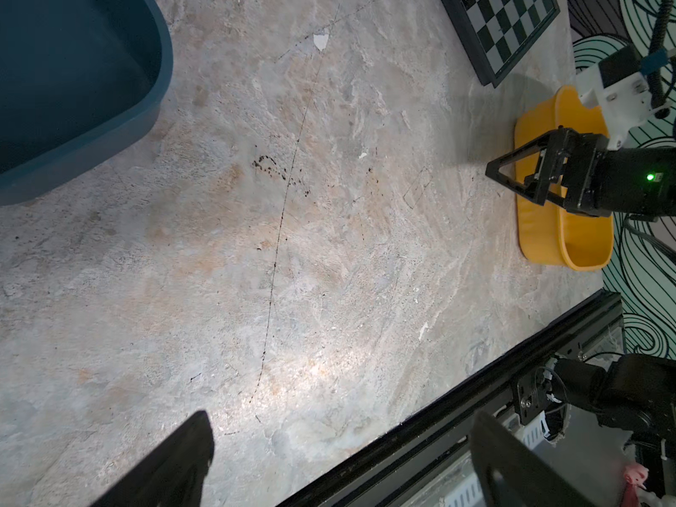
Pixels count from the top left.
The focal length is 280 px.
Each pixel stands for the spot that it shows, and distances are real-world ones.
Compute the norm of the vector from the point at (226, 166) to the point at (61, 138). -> Looks like 105 mm.
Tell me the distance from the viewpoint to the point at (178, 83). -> It's roughly 233 mm from the lens.
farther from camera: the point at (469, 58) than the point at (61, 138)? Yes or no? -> Yes.
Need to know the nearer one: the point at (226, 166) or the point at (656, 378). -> The point at (226, 166) is the nearer one.
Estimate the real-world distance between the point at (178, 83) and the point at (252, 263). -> Straight line: 147 mm.
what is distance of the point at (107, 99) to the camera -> Around 208 mm.
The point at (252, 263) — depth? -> Roughly 251 mm.
